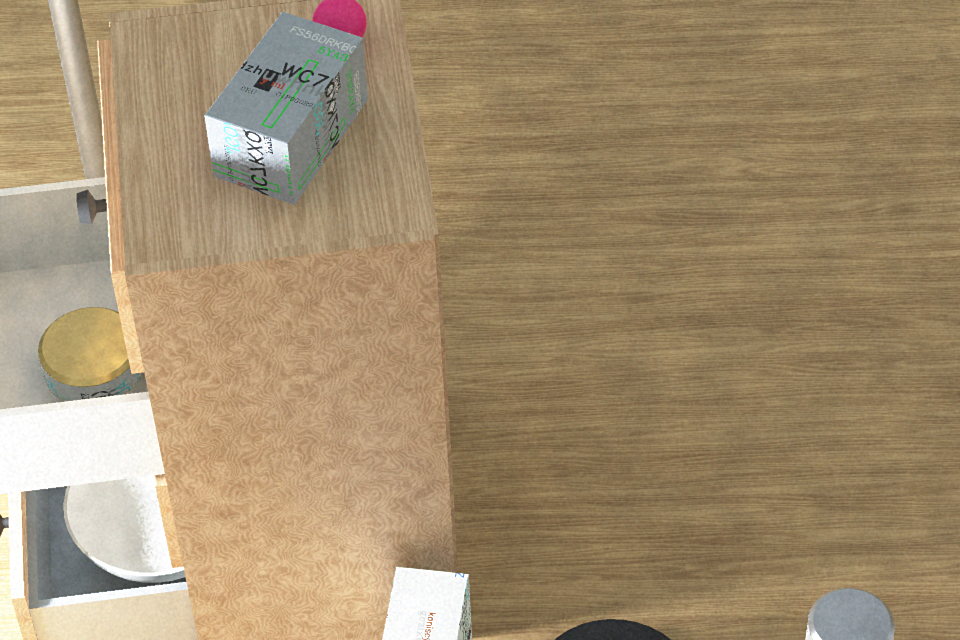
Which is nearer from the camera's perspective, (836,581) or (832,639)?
(832,639)

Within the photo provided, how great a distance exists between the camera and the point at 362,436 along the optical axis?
212.3 centimetres

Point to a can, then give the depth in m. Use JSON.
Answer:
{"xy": [86, 355], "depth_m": 2.187}

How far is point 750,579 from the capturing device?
2.410 metres

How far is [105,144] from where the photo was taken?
2.037 m

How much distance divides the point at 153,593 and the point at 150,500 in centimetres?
19.0

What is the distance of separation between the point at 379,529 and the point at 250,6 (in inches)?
17.90

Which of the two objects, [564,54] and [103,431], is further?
[564,54]

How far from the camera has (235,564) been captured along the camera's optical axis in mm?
2237

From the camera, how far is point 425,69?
283.6 centimetres

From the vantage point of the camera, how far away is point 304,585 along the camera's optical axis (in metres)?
2.275

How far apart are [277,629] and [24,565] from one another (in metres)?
0.228

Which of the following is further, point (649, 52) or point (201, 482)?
point (649, 52)

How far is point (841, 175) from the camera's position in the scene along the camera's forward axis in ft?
8.934

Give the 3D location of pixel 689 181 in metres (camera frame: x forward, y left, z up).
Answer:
(2.723, -0.217, 0.143)

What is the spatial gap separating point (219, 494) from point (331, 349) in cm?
20.0

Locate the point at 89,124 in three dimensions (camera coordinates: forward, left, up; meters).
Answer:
(2.642, 0.392, 0.196)

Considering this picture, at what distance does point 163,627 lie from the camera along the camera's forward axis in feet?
7.636
